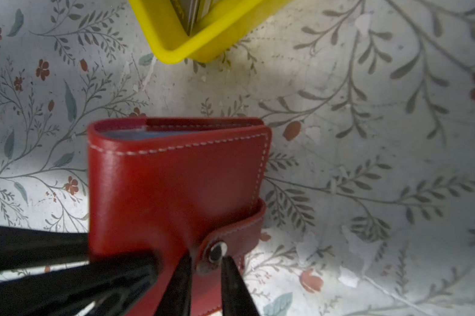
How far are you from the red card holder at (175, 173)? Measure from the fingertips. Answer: 2.1 inches
